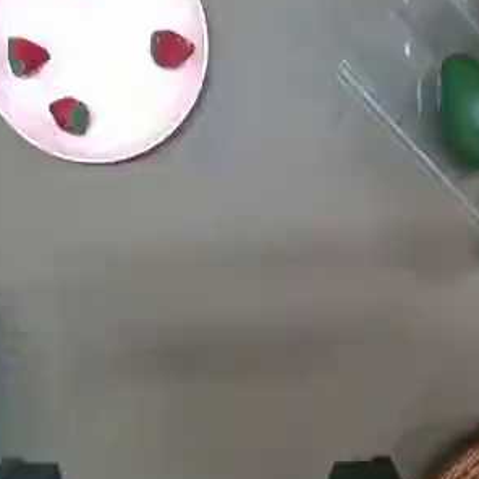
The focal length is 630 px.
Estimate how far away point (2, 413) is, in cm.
62.5
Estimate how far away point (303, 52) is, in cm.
55.7
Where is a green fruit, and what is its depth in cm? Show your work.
Pixel: (473, 101)
Edge pixels: (477, 60), (477, 169)
Apparent span = 169 - 60 = 109 px
Physical span: about 8.5 cm
Distance from the camera = focal length * physical span / apparent span = 630 * 8.5 / 109 = 49.1 cm
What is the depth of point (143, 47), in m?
0.55
